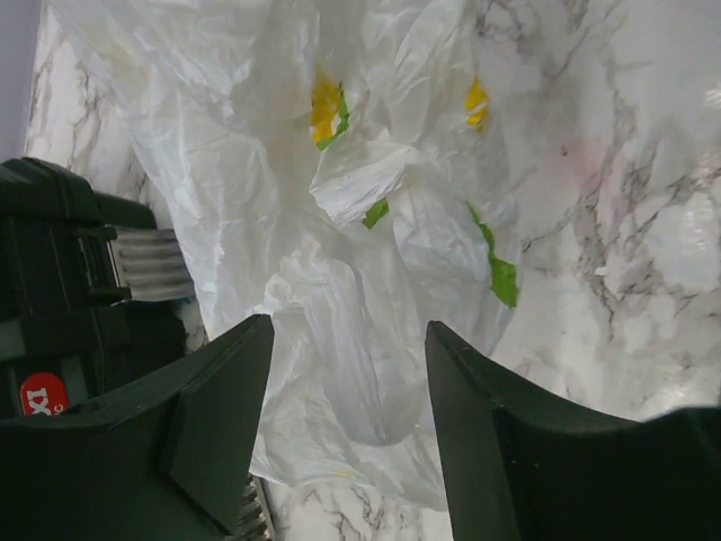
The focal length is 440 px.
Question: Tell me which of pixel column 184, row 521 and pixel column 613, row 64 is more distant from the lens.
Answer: pixel column 613, row 64

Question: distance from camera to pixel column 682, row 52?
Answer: 269 millimetres

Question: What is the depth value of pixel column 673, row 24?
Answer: 271 millimetres

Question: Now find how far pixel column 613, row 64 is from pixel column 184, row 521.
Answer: 335 millimetres

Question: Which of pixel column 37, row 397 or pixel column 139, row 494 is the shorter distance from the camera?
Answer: pixel column 139, row 494

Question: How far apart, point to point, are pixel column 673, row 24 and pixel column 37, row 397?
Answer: 462 millimetres

